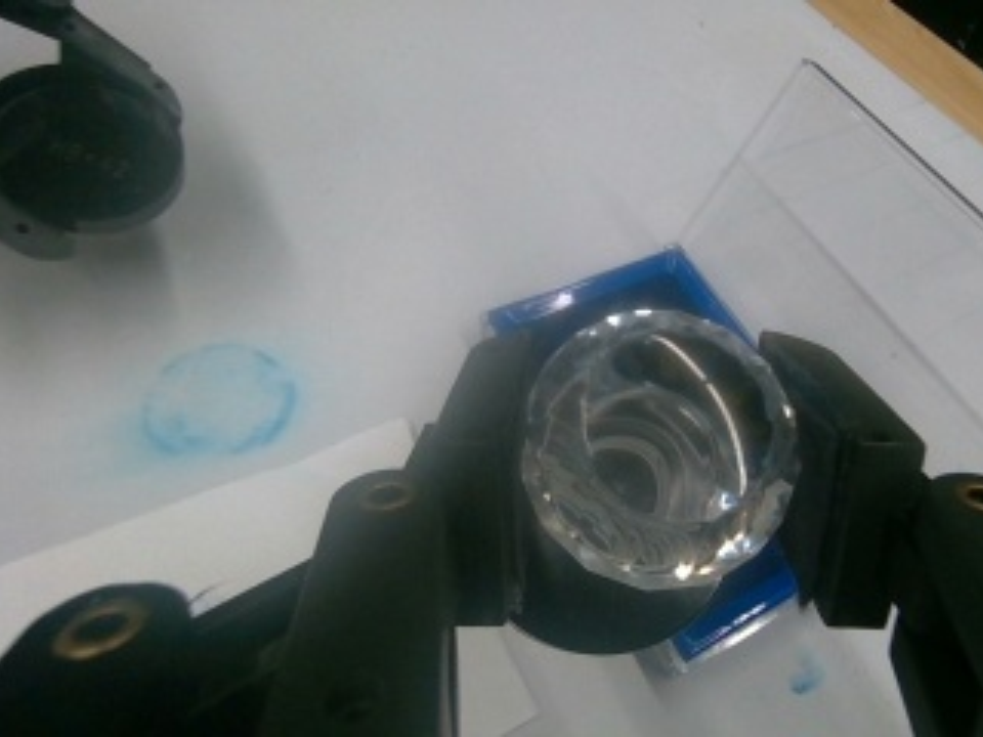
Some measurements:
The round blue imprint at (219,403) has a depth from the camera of 0.23 m.
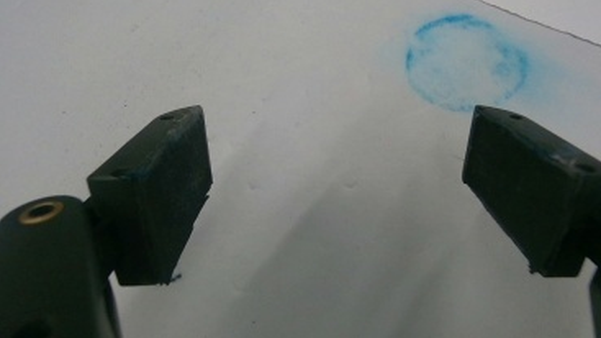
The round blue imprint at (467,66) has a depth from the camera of 0.14 m.
